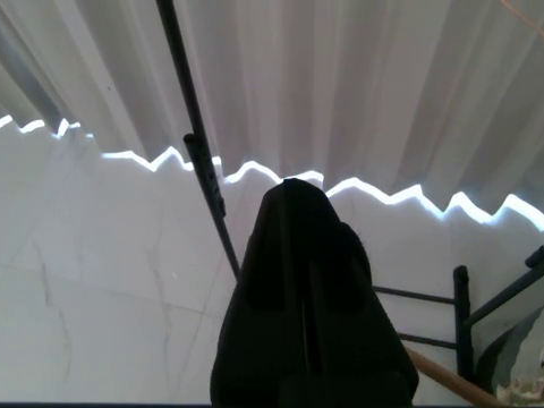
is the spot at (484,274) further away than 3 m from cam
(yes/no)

No

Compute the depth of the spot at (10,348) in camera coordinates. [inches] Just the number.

46.9

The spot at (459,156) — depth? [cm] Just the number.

121.5

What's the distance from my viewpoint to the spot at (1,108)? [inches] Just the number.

64.3

